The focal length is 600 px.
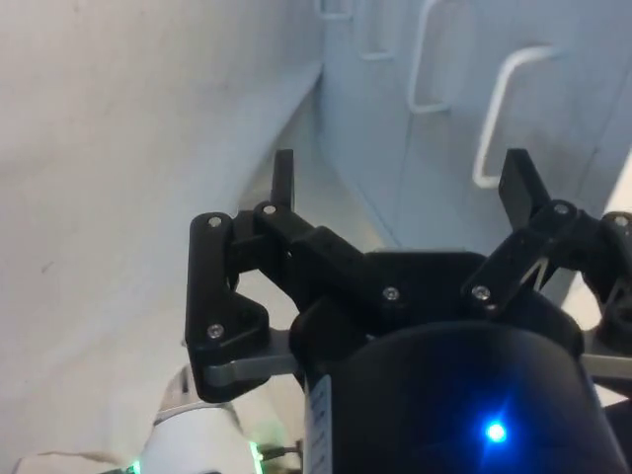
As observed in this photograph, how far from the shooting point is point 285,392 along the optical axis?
83.6 cm

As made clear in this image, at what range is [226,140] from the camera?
0.547 meters

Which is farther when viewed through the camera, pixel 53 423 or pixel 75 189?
pixel 53 423

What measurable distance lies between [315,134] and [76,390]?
40.5cm

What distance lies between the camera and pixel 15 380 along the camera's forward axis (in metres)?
0.658

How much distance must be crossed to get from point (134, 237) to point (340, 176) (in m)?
0.211

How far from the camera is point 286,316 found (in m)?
0.735

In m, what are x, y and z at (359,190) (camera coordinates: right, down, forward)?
(0.036, -0.049, 0.505)

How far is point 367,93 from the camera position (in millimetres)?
450

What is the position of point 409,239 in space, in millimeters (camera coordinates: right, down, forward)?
(66, -6, 430)

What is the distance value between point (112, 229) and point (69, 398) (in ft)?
0.811

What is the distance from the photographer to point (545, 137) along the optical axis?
0.875 ft

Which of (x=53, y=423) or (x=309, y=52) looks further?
(x=53, y=423)

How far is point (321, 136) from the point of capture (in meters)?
0.576

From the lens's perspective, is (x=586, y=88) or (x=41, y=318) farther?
(x=41, y=318)

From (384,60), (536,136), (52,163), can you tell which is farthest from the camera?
(52,163)

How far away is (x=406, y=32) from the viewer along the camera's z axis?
1.232ft

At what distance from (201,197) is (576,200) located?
15.36 inches

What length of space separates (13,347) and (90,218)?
0.588 feet

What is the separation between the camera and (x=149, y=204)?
570 mm

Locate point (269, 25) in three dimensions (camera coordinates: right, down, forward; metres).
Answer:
(-0.040, -0.185, 0.501)

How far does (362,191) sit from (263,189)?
0.443 feet

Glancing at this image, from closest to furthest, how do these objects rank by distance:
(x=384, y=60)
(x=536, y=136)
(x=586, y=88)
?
(x=586, y=88) < (x=536, y=136) < (x=384, y=60)
